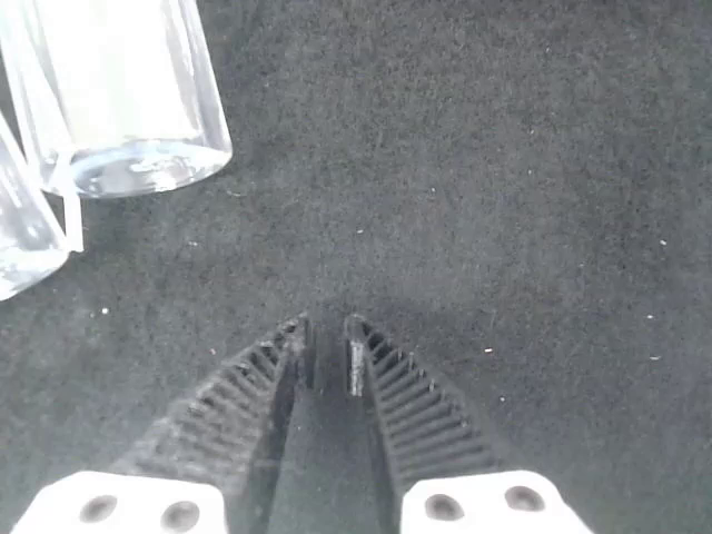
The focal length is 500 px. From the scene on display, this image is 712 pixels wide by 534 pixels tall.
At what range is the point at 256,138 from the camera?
0.141 metres

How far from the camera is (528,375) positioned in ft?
0.460

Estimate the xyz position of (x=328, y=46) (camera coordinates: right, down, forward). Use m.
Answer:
(-0.006, -0.061, 0.144)

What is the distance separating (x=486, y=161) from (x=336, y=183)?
44 mm

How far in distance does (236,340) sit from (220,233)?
30 millimetres

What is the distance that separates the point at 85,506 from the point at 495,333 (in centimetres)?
10.4

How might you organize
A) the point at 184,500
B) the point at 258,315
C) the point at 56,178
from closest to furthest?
1. the point at 184,500
2. the point at 56,178
3. the point at 258,315

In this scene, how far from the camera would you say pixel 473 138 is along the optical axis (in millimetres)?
146

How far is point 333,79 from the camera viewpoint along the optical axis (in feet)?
0.470

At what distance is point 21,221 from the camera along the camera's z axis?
0.127 m

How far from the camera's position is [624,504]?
138 mm

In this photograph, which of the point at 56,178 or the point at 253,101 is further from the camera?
the point at 253,101

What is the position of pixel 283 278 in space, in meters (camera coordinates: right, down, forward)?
(-0.018, 0.005, 0.137)

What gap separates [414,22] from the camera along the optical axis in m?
0.145

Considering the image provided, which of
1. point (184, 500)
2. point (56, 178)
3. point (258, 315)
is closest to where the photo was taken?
point (184, 500)

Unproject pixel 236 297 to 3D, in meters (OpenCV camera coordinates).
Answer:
(-0.031, 0.010, 0.136)

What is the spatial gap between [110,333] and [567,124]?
0.140 m

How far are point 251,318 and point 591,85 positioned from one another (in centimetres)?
11.9

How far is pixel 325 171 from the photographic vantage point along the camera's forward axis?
14.3 centimetres

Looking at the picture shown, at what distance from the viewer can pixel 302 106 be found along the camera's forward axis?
0.142 m

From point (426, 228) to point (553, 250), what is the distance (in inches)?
1.44
